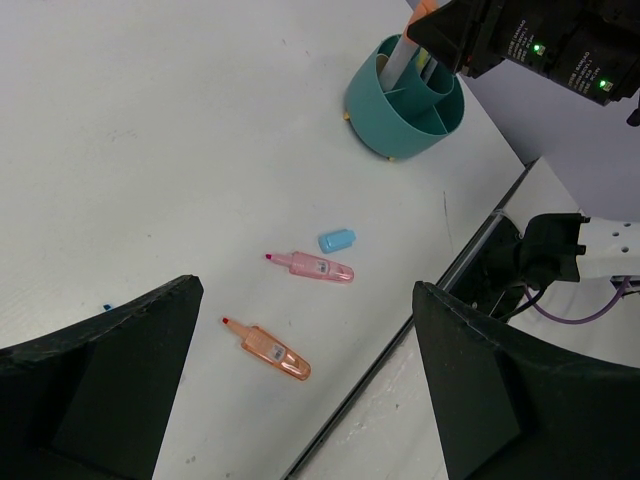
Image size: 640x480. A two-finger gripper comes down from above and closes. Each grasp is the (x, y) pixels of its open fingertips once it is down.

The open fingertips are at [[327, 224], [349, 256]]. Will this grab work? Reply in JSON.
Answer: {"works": true}

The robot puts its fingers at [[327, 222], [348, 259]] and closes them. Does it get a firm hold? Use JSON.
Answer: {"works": true}

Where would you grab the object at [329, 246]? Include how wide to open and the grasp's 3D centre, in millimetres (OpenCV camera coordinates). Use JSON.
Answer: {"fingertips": [[331, 225], [342, 258]], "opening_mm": 43, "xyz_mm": [21, -2, 498]}

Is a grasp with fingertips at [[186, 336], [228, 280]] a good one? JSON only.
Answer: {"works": false, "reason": "misses"}

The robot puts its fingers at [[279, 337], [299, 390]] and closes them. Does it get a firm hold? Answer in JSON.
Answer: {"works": false, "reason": "slips"}

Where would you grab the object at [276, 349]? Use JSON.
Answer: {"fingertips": [[255, 369], [278, 329]]}

